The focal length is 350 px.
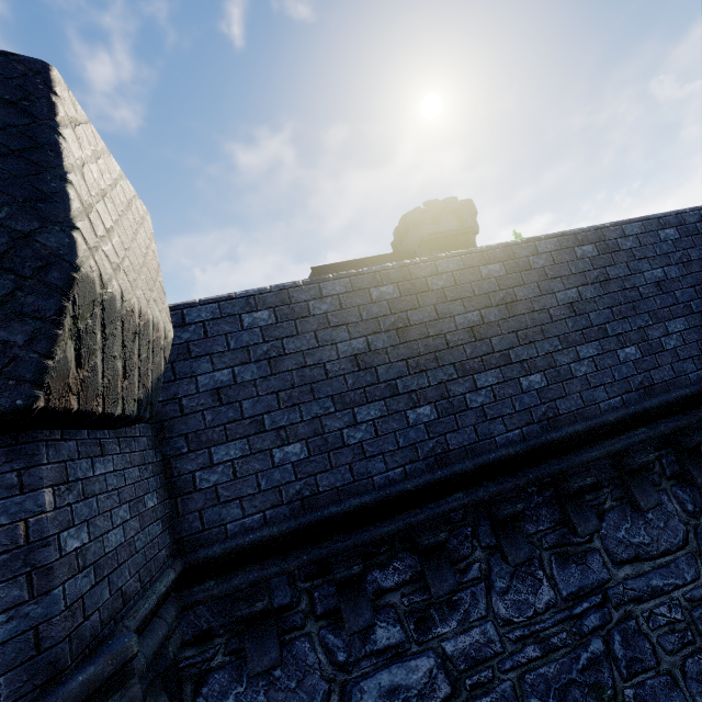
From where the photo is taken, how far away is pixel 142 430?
315 cm

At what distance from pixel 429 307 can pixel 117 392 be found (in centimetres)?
330

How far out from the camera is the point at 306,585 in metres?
3.85

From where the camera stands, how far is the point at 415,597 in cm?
401

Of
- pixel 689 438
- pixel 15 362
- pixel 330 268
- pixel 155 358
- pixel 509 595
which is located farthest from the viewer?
pixel 330 268

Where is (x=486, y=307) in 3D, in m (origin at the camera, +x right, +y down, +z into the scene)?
(1.71, -0.55, 4.42)

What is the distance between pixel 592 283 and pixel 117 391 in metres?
5.52

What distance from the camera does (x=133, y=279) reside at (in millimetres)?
2248

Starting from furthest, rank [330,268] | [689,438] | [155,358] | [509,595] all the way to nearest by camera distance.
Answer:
[330,268] > [689,438] > [509,595] > [155,358]

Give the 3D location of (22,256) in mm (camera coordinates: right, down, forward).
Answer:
(-1463, -423, 1563)

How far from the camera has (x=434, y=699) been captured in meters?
3.82

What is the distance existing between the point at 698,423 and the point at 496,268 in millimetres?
3462

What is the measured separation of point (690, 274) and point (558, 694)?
5.76m

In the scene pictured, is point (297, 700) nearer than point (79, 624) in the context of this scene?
No

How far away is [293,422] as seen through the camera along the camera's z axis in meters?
3.72

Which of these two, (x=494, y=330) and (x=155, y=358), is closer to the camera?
(x=155, y=358)

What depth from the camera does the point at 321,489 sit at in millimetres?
3625

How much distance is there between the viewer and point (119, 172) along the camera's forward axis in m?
2.49

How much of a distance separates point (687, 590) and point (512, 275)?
4.68m

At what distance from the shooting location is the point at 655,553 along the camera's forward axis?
15.1 feet

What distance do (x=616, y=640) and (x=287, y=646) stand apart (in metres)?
3.97

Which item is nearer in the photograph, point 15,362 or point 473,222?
point 15,362

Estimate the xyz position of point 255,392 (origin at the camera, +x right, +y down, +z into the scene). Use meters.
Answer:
(-1.02, 0.44, 3.73)
